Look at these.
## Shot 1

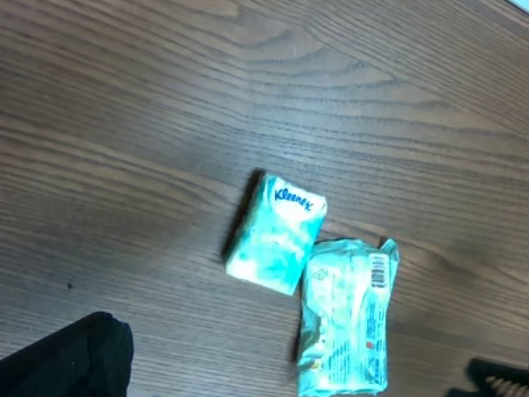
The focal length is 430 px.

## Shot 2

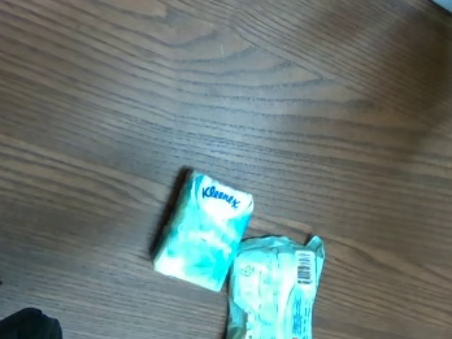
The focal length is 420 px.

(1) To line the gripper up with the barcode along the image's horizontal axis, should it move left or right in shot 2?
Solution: right
